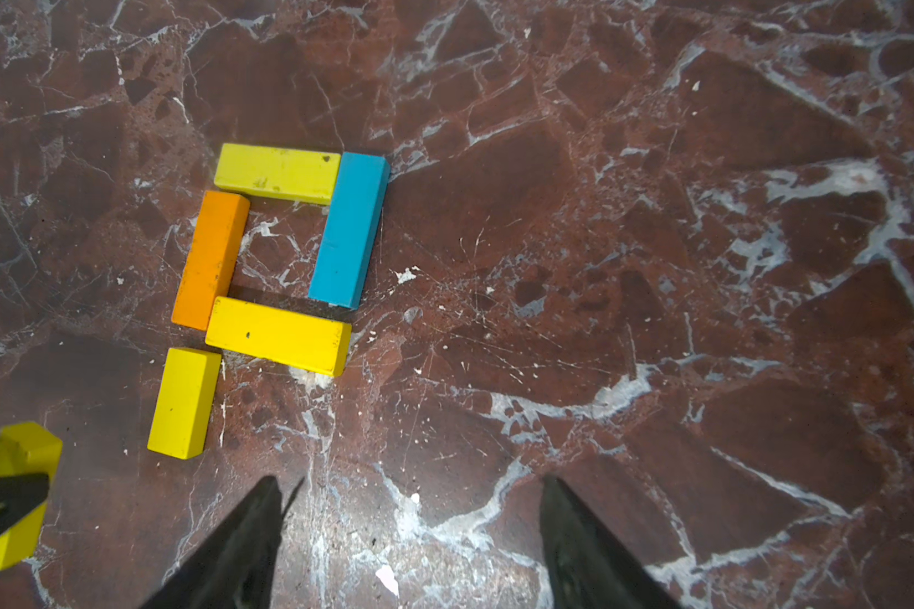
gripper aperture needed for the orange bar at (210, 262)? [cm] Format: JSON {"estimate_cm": 3.2}
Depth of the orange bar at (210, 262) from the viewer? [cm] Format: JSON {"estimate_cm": 25.0}
